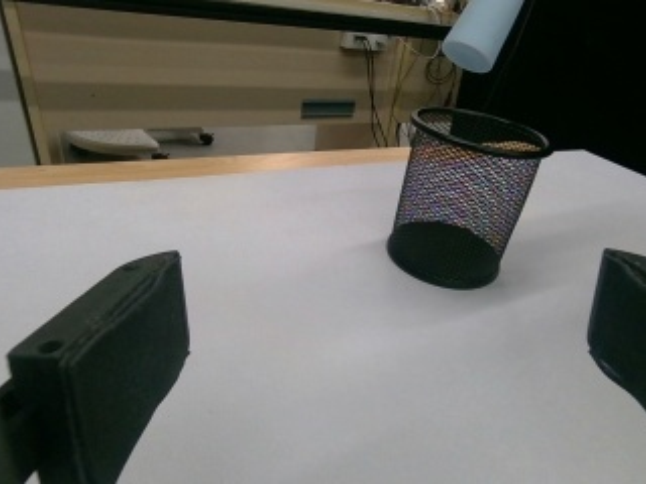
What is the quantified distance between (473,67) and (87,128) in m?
1.30

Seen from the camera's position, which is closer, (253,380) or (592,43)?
(253,380)

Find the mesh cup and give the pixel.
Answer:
(465, 196)

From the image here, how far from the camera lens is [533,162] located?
0.25 metres

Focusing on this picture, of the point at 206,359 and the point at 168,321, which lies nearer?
the point at 168,321

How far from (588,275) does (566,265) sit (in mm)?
17

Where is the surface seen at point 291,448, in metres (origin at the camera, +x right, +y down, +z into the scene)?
(-0.013, 0.085, 0.179)

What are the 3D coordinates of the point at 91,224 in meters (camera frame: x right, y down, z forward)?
(-0.159, -0.012, 0.308)

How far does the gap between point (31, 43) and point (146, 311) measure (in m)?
1.34

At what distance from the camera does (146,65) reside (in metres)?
1.25

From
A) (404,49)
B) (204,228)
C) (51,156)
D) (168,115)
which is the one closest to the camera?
(204,228)

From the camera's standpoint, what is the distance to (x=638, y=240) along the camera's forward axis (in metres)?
0.39

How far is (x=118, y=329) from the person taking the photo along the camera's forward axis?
0.07 metres

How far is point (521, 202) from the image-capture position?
0.27 m

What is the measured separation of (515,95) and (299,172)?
3.603 ft

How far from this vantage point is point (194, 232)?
12.38 inches

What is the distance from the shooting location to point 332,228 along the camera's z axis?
1.118ft

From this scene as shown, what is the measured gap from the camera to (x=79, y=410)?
0.06 metres
